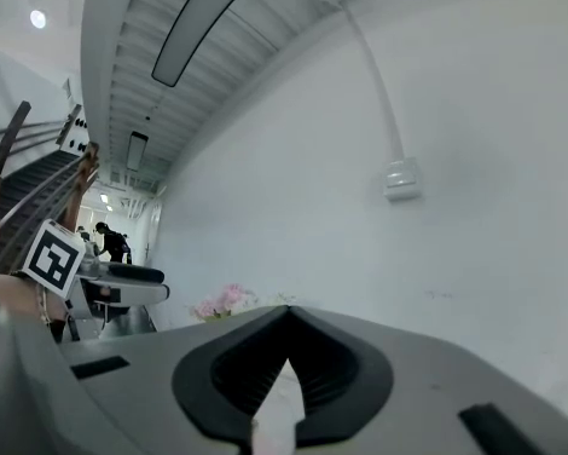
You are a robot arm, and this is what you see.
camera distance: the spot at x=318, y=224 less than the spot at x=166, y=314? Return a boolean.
True
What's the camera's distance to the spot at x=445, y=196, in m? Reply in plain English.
Approximately 0.332 m.
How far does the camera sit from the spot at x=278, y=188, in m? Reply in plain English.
Roughly 0.731 m.
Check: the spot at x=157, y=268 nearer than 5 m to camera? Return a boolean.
True
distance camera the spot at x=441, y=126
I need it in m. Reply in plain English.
Somewhere near 0.338 m.
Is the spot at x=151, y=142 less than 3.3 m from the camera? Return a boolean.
True
